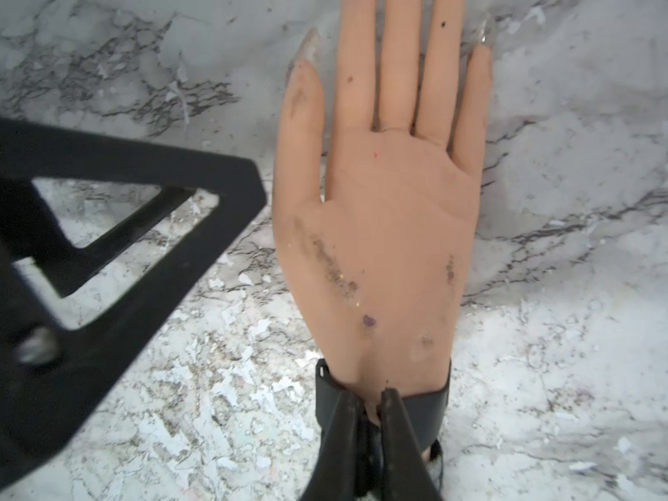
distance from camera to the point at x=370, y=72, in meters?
0.112

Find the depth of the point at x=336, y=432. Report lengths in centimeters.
7.6

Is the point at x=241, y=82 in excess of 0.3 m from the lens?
Nope

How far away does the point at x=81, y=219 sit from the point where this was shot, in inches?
7.9

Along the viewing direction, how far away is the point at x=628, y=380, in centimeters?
12.1

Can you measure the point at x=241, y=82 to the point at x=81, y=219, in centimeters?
13.9

